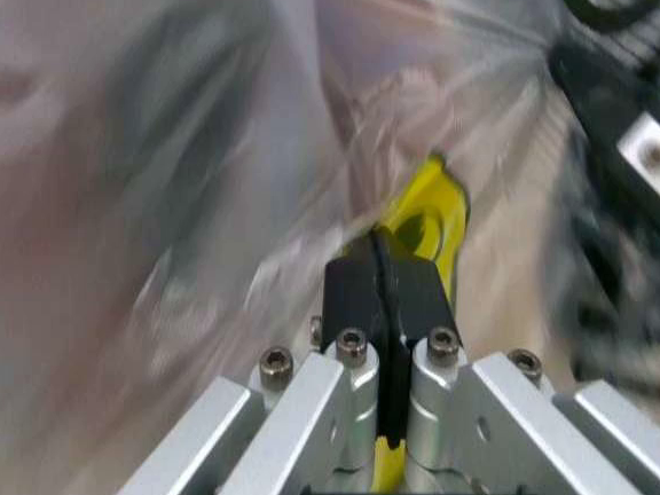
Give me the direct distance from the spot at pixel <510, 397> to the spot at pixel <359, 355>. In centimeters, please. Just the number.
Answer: 3.3
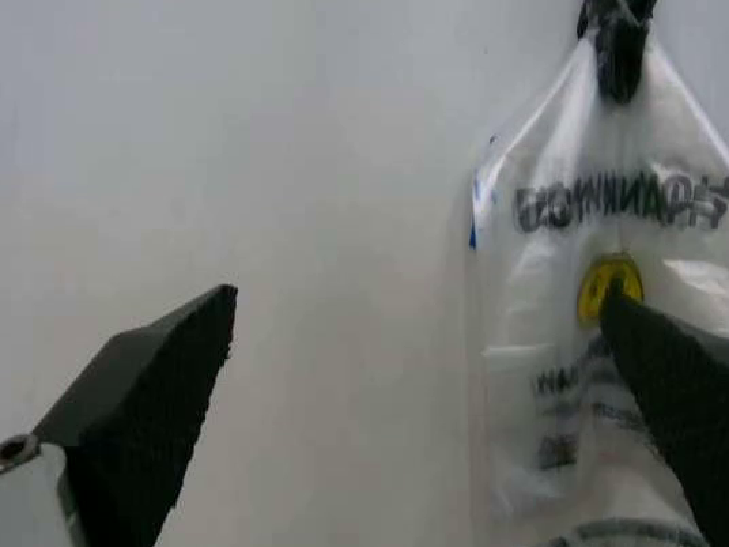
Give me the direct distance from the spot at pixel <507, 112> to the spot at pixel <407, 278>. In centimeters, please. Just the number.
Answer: 17.1
